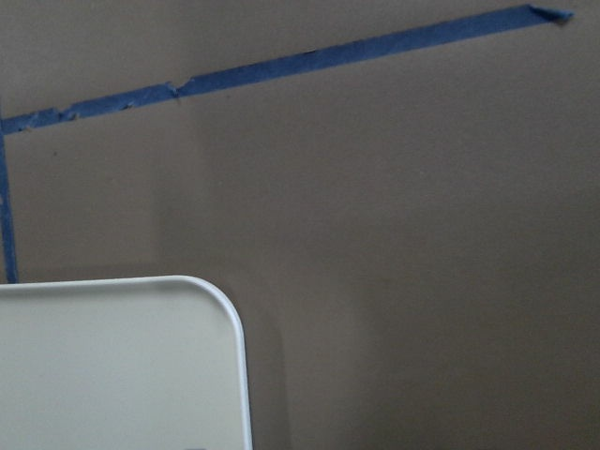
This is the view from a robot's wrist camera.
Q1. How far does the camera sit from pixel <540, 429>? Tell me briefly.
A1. The range from the camera to pixel <540, 429> is 20.0 centimeters.

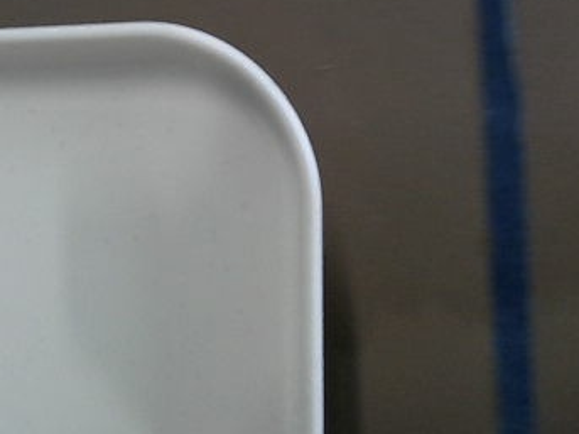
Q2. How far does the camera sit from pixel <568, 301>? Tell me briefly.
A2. The range from the camera to pixel <568, 301> is 20.9 centimeters.

